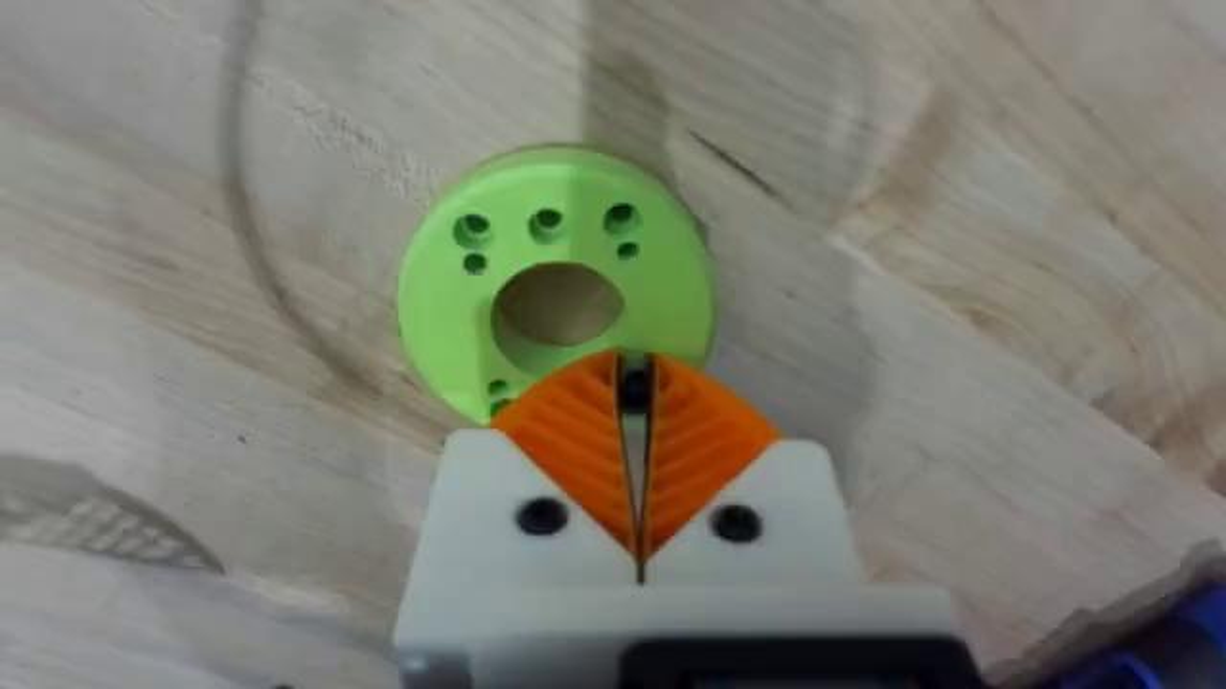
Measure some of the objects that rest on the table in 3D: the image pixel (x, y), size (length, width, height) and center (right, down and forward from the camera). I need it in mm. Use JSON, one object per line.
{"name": "green plastic ring", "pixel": [518, 211], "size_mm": [85, 65, 26], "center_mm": [-19, -21, 193]}

